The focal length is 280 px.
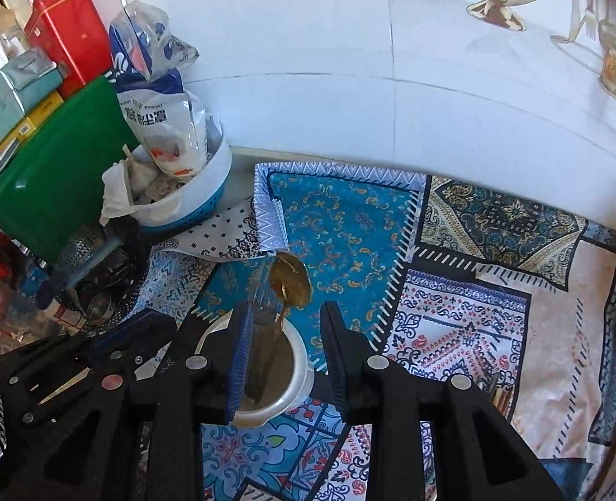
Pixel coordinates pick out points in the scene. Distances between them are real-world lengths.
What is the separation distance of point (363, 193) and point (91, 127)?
42.2 cm

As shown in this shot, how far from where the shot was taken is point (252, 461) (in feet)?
0.73

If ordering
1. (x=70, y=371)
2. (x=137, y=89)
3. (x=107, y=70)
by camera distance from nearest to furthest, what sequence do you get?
1. (x=70, y=371)
2. (x=137, y=89)
3. (x=107, y=70)

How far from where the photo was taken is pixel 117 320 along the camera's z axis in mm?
286

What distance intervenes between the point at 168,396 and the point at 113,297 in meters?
0.33

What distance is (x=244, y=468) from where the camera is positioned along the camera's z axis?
21.8 cm

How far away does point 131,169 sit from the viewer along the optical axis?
0.35m

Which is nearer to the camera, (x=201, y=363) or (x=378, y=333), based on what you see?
(x=201, y=363)

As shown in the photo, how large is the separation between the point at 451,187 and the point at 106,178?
0.45 metres

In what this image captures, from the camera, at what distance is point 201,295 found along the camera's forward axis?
0.34m

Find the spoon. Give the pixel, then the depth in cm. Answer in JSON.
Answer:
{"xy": [291, 279], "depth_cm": 17.5}

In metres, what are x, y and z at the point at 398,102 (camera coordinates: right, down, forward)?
(0.098, -0.152, 0.253)

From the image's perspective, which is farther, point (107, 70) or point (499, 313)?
point (107, 70)

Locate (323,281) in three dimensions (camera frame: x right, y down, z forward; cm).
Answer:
(1.8, 3.6, 32.1)

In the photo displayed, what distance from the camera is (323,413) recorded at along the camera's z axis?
0.24 metres

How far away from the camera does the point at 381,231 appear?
0.34 meters

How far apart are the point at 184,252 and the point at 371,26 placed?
0.33m

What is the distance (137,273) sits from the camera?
320 millimetres
